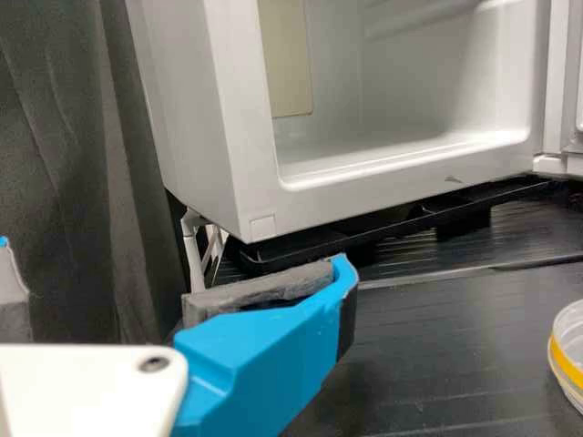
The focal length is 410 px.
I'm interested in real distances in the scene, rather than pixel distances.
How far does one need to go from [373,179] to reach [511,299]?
129 mm

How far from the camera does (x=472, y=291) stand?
267 mm

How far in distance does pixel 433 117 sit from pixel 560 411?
393 mm

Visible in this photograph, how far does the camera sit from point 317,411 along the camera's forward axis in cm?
18.2

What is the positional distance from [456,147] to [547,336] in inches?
8.23

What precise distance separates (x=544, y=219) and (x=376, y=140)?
0.671 feet

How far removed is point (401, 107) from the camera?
21.49 inches

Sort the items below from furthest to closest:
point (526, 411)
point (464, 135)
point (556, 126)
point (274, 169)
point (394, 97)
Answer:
point (394, 97) > point (464, 135) > point (556, 126) > point (274, 169) > point (526, 411)

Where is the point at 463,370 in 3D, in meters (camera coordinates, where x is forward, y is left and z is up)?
(0.195, -0.083, -0.073)

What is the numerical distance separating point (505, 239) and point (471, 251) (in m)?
0.039

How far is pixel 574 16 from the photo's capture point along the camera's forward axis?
1.103 ft

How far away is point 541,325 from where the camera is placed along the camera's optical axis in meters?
0.222

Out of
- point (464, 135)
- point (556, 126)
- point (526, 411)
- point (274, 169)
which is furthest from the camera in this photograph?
point (464, 135)

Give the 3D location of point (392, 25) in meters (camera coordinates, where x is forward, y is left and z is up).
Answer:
(0.532, -0.134, 0.244)

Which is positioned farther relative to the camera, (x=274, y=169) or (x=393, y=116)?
(x=393, y=116)

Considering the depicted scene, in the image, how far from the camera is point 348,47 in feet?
1.922

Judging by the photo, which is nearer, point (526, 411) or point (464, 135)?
point (526, 411)

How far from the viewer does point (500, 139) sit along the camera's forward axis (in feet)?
1.301

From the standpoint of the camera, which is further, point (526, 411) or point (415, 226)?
point (415, 226)

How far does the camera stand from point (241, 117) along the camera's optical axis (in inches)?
10.76

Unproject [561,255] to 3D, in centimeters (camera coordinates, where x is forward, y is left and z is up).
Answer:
(30.1, -20.0, -2.9)

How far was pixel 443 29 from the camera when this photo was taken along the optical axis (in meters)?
0.459

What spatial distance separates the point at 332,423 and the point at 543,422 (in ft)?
0.270
